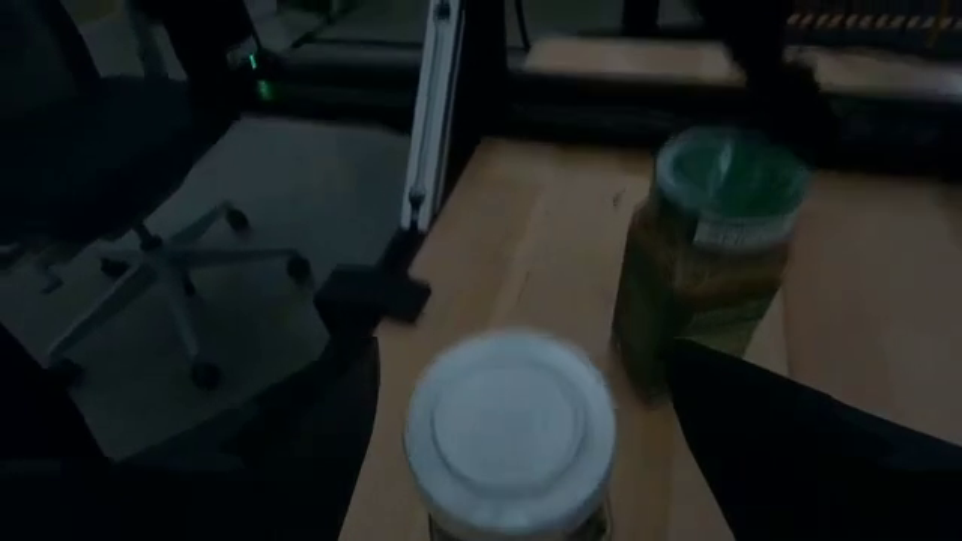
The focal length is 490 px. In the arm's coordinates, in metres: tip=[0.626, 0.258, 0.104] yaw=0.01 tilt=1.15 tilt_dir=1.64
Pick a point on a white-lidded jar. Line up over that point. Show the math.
White-lidded jar: pixel (511, 433)
Spot straight below the gripper: (533, 356)
Offset right in the picture ~ -0.006 m
Offset up in the picture ~ -0.017 m
Picture right, in the arm's axes = (cos(yaw), sin(yaw)) = (cos(0.01), sin(0.01)) = (1.000, 0.010)
Picture up, in the arm's axes = (-sin(yaw), cos(yaw)) = (-0.010, 1.000)
Move = offset right * picture right + offset up * picture up = -0.006 * (1.000, 0.010) + (-0.017) * (-0.010, 1.000) = (-0.006, -0.017) m
Goal = tip + move = (0.626, 0.258) + (-0.006, -0.017) = (0.620, 0.241) m
Length of the move = sqrt((-0.006)**2 + (-0.017)**2) = 0.018 m
Lined up to begin with (within 0.02 m)? 0.018 < 0.02, so yes
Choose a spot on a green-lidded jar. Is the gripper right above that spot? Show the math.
Green-lidded jar: pixel (707, 247)
Spot straight below the gripper: (533, 356)
Offset right in the picture ~ 0.054 m
Offset up in the picture ~ 0.046 m
Picture right, in the arm's axes = (cos(yaw), sin(yaw)) = (cos(0.01), sin(0.01)) = (1.000, 0.010)
Picture up, in the arm's axes = (-sin(yaw), cos(yaw)) = (-0.010, 1.000)
Move = offset right * picture right + offset up * picture up = 0.054 * (1.000, 0.010) + 0.046 * (-0.010, 1.000) = (0.054, 0.047) m
Goal = tip + move = (0.626, 0.258) + (0.054, 0.047) = (0.680, 0.305) m
Length of the move = sqrt(0.054**2 + 0.047**2) = 0.072 m
Lined up (within 0.02 m)? 0.072 >= 0.02, so no
